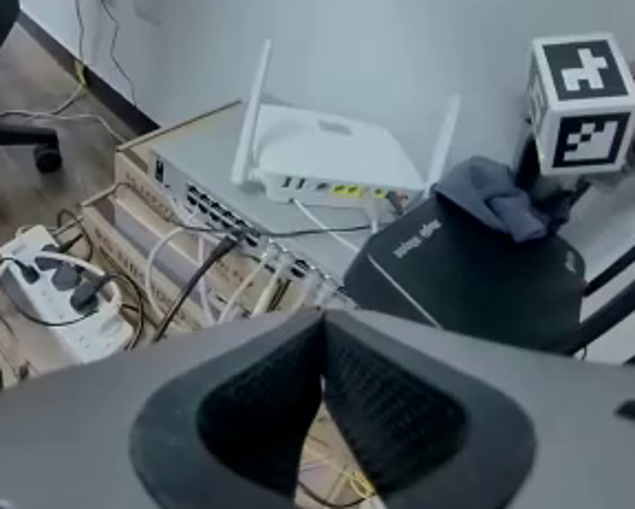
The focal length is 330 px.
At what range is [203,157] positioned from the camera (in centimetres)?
30.0

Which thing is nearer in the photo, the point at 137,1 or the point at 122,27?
the point at 137,1

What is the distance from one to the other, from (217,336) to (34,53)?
1.370m

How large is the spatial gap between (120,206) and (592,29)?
0.586 meters

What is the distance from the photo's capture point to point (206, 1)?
431 mm

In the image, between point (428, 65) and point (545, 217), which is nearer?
point (545, 217)

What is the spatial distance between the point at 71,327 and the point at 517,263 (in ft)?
1.652

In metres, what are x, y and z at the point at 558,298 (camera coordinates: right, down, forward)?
(0.210, 0.051, 0.266)

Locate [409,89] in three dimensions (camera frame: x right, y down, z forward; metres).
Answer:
(0.122, -0.209, 0.383)

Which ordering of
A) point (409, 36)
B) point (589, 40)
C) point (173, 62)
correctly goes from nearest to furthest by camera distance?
1. point (589, 40)
2. point (409, 36)
3. point (173, 62)

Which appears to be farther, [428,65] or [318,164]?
[428,65]

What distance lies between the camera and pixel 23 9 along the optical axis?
0.787m

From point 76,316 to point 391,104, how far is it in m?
0.504

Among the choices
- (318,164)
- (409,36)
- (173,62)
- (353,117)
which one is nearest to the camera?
(318,164)

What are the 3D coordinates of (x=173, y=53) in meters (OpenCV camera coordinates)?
(-0.295, -0.380, 0.542)

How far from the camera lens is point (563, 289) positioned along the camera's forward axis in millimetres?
276

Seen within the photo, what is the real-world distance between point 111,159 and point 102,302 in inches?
18.20

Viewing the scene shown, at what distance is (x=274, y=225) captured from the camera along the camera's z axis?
11.19 inches

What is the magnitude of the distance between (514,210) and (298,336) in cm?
27.5

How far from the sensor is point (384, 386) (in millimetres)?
90

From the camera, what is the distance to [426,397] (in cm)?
7.6

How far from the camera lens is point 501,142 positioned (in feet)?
1.217

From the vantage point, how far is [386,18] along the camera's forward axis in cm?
33.3
